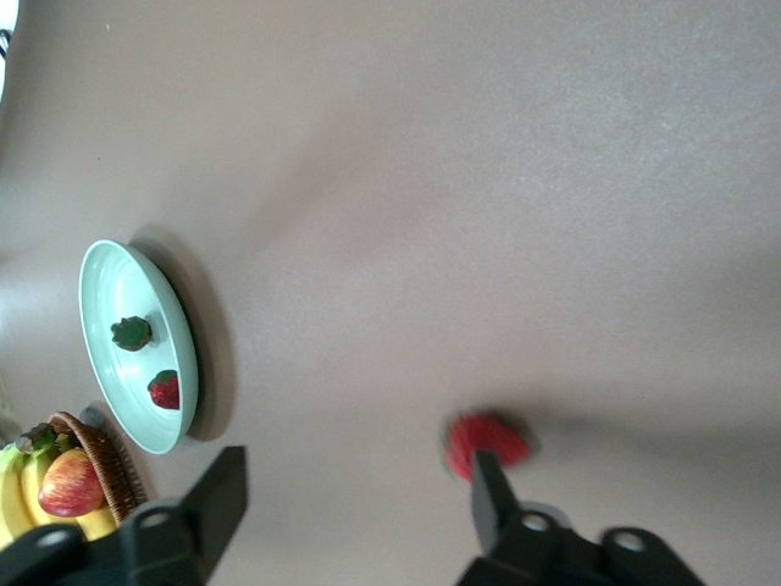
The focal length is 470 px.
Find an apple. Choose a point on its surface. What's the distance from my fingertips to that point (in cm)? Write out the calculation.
Where the fingertips would meet: at (362, 466), depth ≈ 16.4 cm
Apple: at (71, 484), depth ≈ 54.0 cm
Forward = object depth − fingertip depth = 54.0 − 16.4 = 37.6 cm
Right of the fingertips ≈ -36.2 cm
Down from the fingertips ≈ 15.9 cm
Straight-line distance = √(forward² + right² + down²) = √(37.6² + (-36.2)² + 15.9²) = 54.6 cm
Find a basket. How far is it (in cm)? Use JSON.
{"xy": [104, 470], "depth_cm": 55.1}
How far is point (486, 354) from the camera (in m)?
0.225
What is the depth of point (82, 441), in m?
0.559
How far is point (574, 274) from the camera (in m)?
0.192
